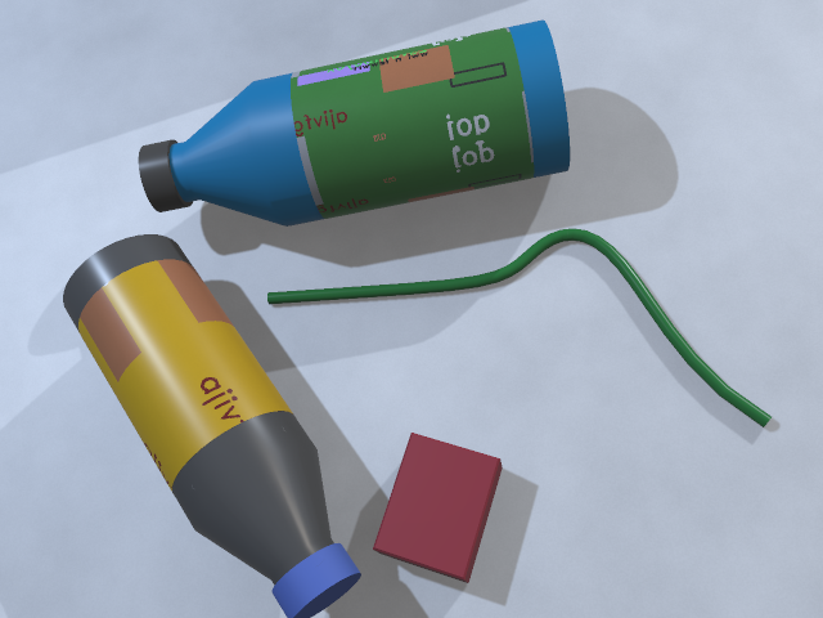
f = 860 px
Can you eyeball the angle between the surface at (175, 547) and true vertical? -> 90°
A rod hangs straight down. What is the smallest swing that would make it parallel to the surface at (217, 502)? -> 57°
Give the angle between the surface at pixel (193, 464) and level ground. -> 22°
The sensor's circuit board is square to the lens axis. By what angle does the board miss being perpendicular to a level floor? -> 67°
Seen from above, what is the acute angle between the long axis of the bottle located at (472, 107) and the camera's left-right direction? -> 8°
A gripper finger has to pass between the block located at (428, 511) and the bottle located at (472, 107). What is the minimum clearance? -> 9.9 centimeters
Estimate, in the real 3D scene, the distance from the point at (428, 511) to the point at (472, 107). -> 15.7 centimeters
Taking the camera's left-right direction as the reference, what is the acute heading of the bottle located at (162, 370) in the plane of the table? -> 54°
